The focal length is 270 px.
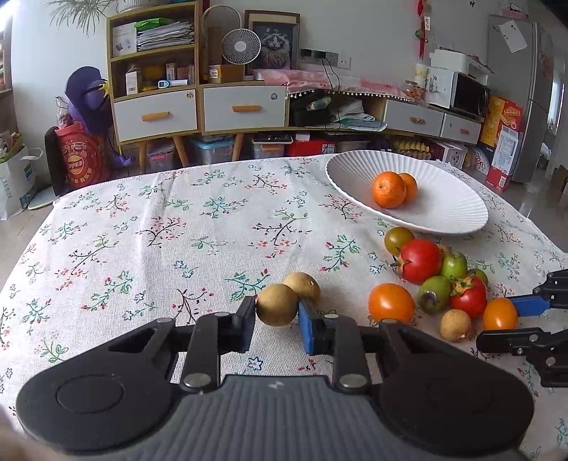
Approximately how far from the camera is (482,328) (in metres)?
0.163

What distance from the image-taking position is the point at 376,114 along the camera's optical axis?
1229 millimetres

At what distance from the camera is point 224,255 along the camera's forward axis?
0.223 meters

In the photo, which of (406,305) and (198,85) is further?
(198,85)

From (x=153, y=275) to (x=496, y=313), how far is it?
0.889ft

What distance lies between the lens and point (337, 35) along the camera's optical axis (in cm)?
111.2

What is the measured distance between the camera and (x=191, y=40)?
2.595ft

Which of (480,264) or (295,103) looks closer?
(480,264)

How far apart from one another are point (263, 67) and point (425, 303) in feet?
4.464

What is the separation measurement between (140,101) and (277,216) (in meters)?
0.994

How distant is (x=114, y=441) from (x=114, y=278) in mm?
194

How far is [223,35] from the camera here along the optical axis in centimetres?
91.1

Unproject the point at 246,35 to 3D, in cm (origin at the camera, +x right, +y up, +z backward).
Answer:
(-13.2, 93.6, -91.9)

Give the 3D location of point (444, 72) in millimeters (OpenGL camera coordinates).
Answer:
(1052, 1064, -1135)

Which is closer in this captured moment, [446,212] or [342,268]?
[342,268]

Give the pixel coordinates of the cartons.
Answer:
(502, 142)

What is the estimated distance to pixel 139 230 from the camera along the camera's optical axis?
25.0 centimetres

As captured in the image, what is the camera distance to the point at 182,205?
295 millimetres
